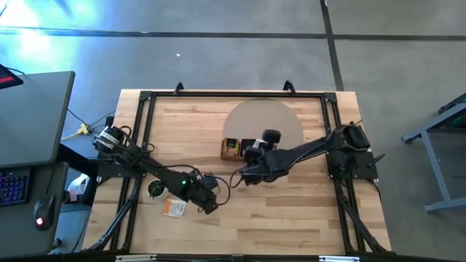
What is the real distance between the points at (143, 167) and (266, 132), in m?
0.417
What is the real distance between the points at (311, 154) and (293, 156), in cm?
5.0
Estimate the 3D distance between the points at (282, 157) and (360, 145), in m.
0.225
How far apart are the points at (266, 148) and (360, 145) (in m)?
0.306
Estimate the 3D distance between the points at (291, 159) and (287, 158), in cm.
1.3
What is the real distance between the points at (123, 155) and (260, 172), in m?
0.410
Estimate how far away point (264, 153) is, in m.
0.815
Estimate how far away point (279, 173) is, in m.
0.688
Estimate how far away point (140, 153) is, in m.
0.673
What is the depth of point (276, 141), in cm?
83.2
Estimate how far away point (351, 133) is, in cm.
68.4
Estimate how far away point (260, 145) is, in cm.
86.8
